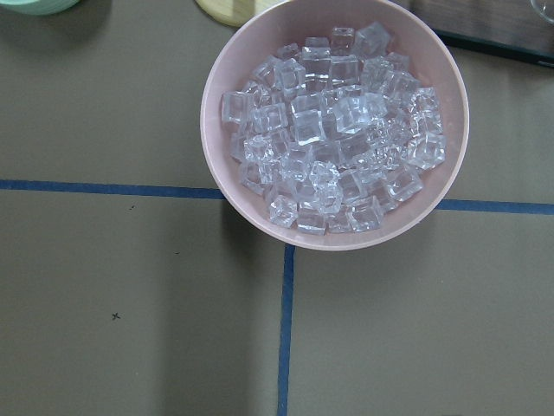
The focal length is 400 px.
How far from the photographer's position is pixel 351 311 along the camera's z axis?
0.38 metres

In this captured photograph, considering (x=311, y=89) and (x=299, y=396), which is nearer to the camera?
(x=311, y=89)

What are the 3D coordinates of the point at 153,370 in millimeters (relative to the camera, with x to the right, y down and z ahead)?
(-120, 158, 386)

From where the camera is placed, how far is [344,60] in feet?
1.12

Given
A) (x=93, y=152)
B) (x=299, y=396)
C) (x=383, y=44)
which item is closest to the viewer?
(x=383, y=44)

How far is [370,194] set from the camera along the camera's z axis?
33.6 centimetres

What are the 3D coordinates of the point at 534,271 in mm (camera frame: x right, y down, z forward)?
(245, 62, 381)

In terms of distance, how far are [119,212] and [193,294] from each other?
0.11 m

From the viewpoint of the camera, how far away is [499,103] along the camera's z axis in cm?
39.7

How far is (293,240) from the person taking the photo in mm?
300

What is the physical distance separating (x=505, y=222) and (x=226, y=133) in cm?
27.8

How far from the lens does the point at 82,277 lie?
1.304 ft

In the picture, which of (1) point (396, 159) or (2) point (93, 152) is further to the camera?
(2) point (93, 152)

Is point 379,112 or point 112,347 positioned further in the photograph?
point 112,347

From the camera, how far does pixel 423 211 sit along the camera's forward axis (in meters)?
0.29

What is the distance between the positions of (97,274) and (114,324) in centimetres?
5.2

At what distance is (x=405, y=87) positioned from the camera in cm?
33.2

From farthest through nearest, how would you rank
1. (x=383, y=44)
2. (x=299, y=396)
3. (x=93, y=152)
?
(x=93, y=152), (x=299, y=396), (x=383, y=44)

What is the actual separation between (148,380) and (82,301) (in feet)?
0.33

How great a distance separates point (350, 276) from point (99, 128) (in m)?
0.29

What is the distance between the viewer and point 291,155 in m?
0.34

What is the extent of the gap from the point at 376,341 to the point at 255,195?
182 mm

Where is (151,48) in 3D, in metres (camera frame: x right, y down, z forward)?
(-0.132, -0.164, 0.417)
